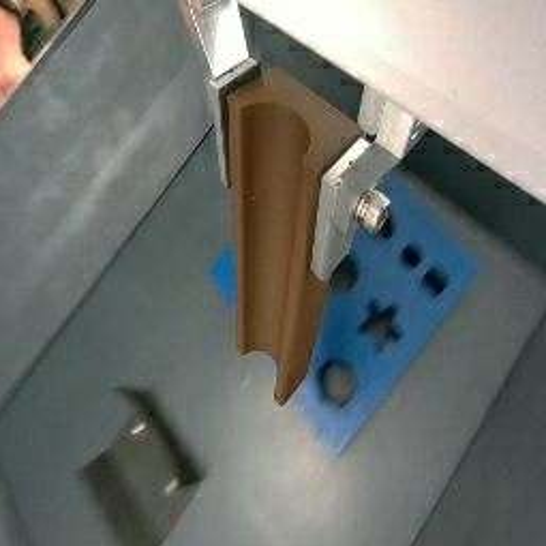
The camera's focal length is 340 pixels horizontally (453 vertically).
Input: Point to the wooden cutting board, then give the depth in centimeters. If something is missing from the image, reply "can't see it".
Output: can't see it
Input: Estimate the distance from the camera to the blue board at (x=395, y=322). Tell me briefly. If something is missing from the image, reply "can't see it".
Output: 37.5 cm.
